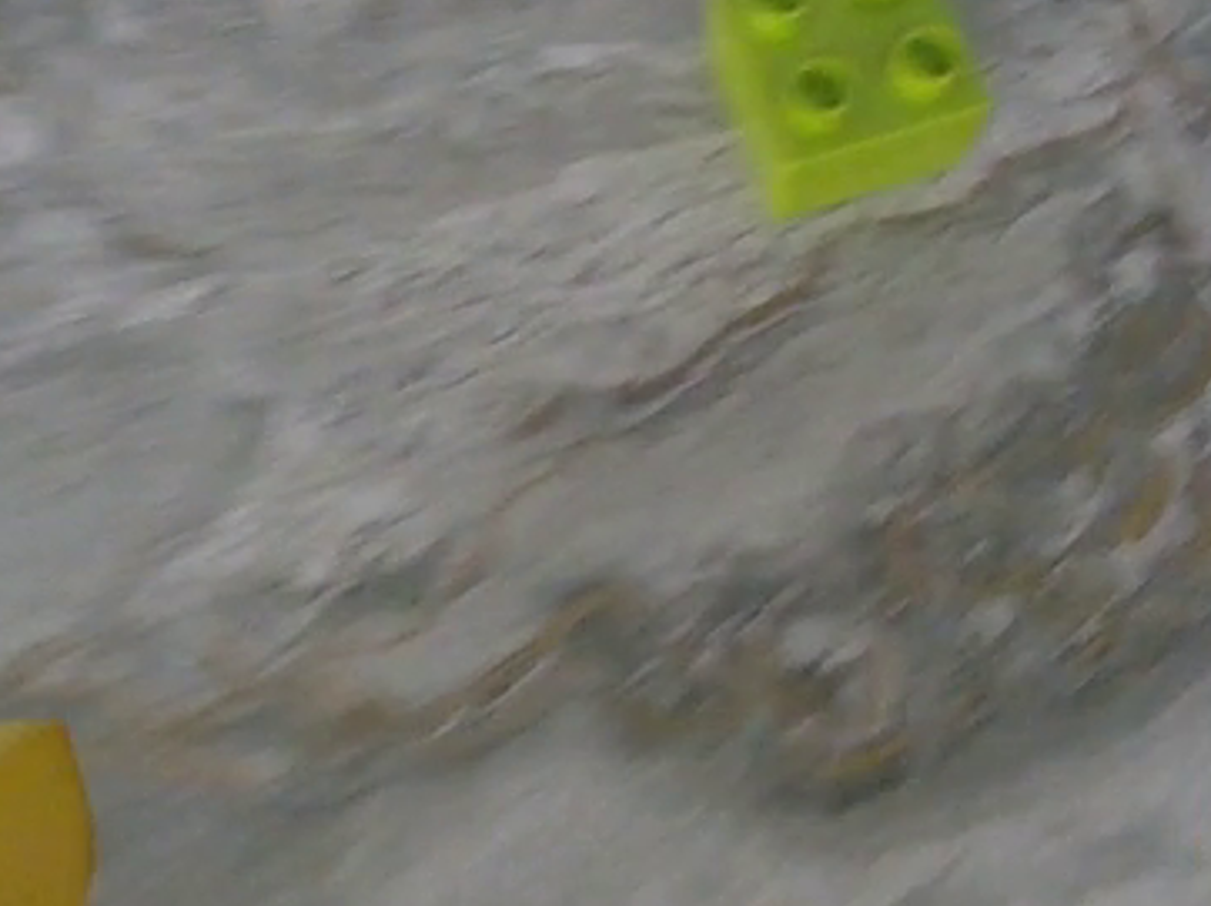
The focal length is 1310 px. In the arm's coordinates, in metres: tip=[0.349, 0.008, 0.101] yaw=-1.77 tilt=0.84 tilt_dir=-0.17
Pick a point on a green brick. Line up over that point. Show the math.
Green brick: pixel (848, 71)
Spot straight below the gripper: (673, 805)
Error right in the picture ≈ 0.026 m
Error up in the picture ≈ 0.095 m
Picture right, in the arm's axes = (cos(yaw), sin(yaw)) = (cos(-1.77), sin(-1.77)) = (-0.198, -0.980)
Picture up, in the arm's axes = (-sin(yaw), cos(yaw)) = (0.980, -0.198)
Move = error right × picture right + error up × picture up = 0.026 × (-0.198, -0.980) + 0.095 × (0.980, -0.198) = (0.088, -0.044) m
Target = tip + move = (0.349, 0.008) + (0.088, -0.044) = (0.437, -0.036) m
Distance to move = √(0.088² + (-0.044)²) = 0.098 m
Lined up before moving (within 0.02 m)? 0.098 ≥ 0.02, so no
